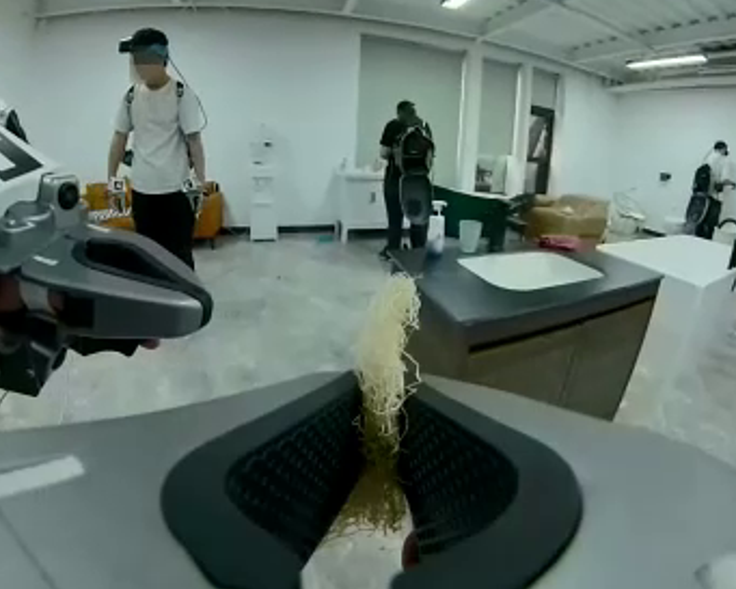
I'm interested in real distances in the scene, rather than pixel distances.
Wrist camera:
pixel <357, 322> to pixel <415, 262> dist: 4 feet
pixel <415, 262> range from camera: 3 feet
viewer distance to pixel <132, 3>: 7 feet
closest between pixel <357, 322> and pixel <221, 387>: Pixel <221, 387>
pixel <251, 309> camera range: 7 feet
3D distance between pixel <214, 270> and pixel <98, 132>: 8 feet
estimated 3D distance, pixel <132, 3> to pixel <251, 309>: 12 feet
